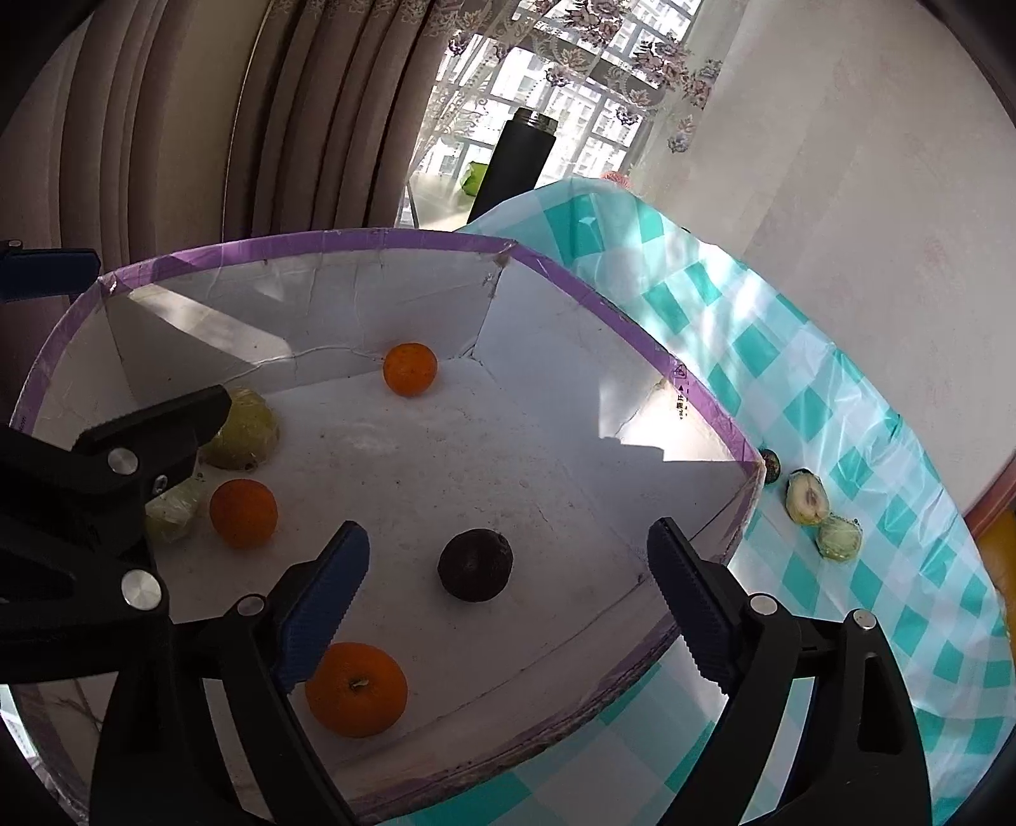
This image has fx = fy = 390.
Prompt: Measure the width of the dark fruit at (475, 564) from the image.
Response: Around 36 millimeters.

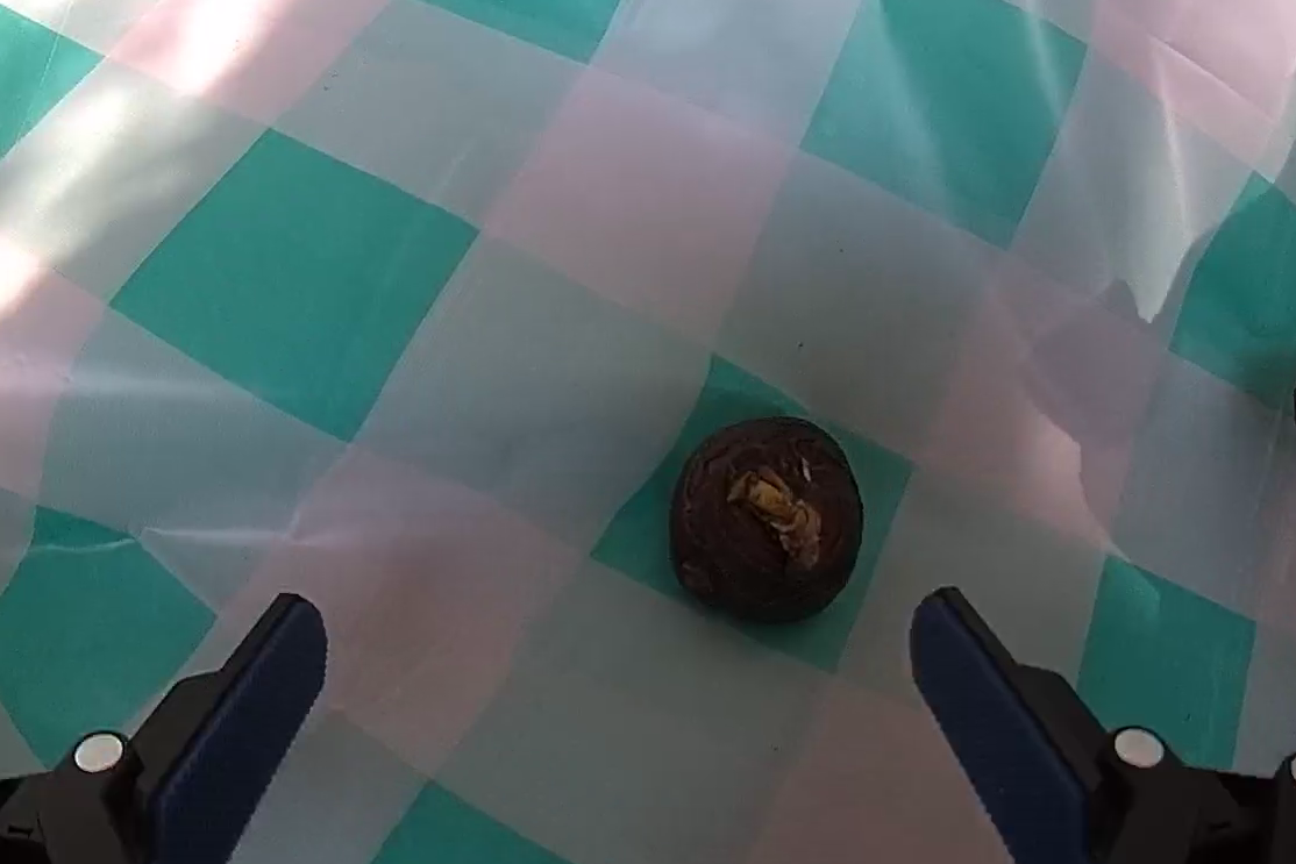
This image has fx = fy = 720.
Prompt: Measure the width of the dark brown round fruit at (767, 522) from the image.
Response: Around 38 millimeters.

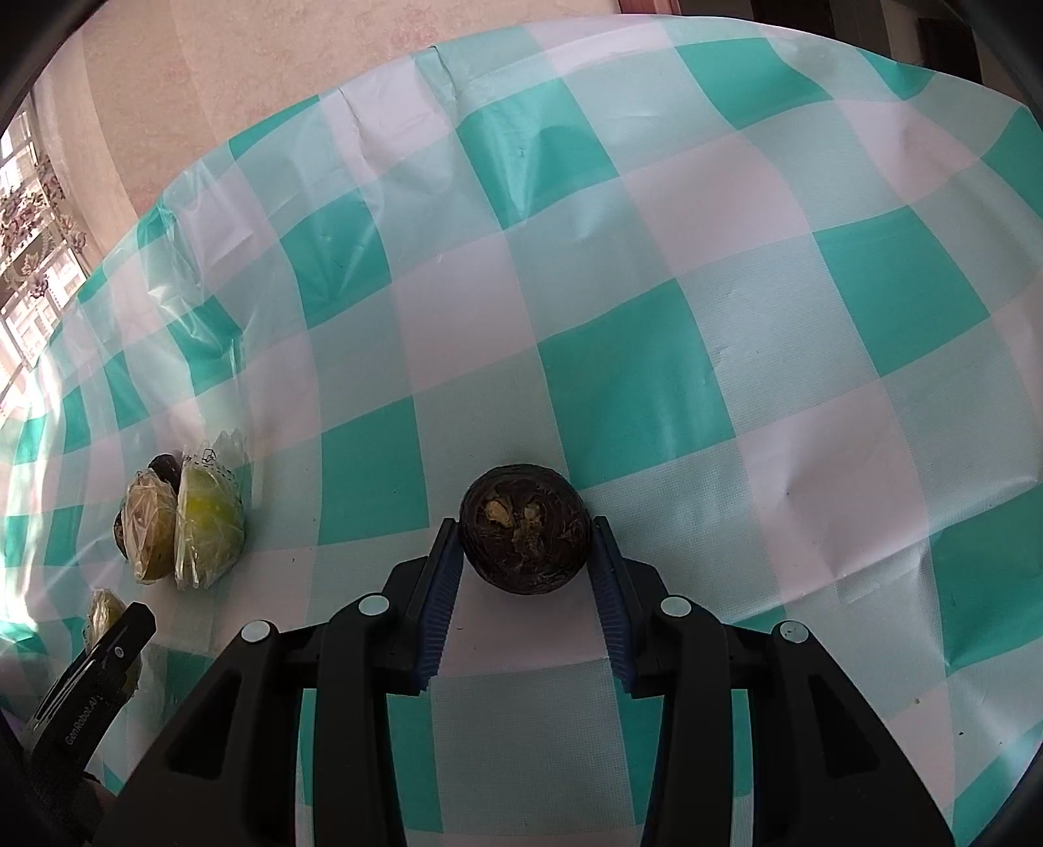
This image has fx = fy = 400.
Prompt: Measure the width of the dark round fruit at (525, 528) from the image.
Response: Around 37 millimeters.

